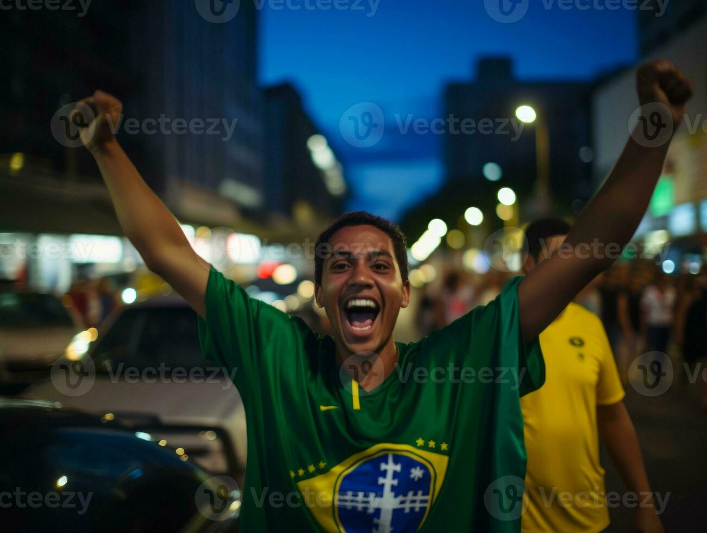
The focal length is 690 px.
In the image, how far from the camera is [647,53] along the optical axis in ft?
132

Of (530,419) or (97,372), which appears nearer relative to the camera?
(530,419)

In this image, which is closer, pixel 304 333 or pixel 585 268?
pixel 585 268

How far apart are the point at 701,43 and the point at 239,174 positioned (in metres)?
53.6

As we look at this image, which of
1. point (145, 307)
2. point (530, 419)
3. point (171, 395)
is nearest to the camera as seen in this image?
point (530, 419)

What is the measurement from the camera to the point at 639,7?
31.1ft

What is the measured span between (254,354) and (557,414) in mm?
1398

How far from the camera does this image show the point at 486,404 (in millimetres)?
1976

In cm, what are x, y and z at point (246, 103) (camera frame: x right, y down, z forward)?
(-1200, -1825, 7700)

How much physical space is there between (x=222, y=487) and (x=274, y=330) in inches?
70.3

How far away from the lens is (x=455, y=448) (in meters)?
1.93

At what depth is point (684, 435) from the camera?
28.2 feet

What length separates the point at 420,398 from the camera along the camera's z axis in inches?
77.2

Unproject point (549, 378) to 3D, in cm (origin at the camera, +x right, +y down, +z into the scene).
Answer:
(82, 47, 288)

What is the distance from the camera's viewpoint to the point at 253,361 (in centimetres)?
208

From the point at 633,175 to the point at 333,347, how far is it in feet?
3.41

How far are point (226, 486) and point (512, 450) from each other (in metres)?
2.14

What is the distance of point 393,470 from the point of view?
6.20ft

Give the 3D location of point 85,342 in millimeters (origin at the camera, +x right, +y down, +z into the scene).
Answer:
(-3469, 980, 8875)

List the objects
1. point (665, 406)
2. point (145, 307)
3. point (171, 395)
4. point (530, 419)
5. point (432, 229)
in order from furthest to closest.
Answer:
point (432, 229)
point (665, 406)
point (145, 307)
point (171, 395)
point (530, 419)

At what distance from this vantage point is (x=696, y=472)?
22.9ft

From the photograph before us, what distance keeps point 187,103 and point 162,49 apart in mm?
6597
